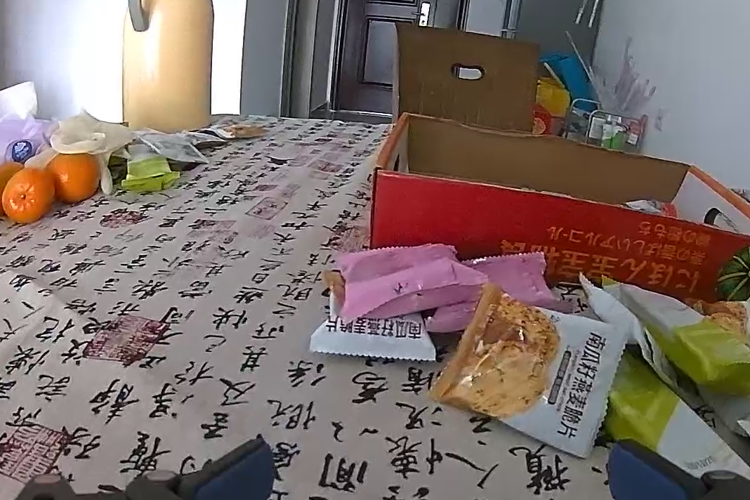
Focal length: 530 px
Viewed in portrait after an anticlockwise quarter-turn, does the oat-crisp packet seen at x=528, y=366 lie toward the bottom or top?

top

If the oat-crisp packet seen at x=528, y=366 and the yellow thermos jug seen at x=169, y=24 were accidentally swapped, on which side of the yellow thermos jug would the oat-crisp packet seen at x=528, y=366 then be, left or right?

left

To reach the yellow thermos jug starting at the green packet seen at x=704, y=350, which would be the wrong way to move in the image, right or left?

right

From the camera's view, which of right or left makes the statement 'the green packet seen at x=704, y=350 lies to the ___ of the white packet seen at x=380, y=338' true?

right

